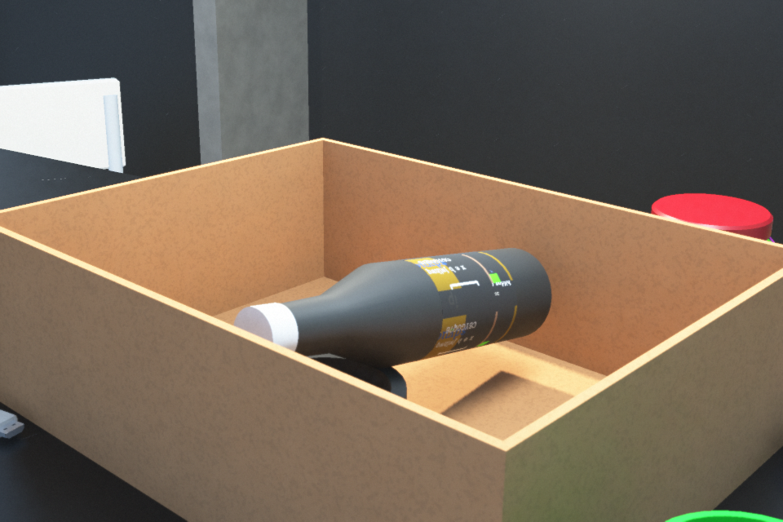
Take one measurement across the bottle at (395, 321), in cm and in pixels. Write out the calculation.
True span ~ 5.8 cm
Opposite edges: (382, 262), (404, 363)
Span in the image = sqrt((404 - 382)**2 + (363 - 262)**2) = 103 px
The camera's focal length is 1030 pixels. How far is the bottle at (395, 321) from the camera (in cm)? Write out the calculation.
Depth = focal length * true span / span in the image = 1030 * 5.8 / 103 = 58.0 cm
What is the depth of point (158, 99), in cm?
385.0
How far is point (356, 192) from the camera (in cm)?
81.7
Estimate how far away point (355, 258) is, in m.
0.837
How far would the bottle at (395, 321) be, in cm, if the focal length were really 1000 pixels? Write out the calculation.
Depth = focal length * true span / span in the image = 1000 * 5.8 / 103 = 56.3 cm
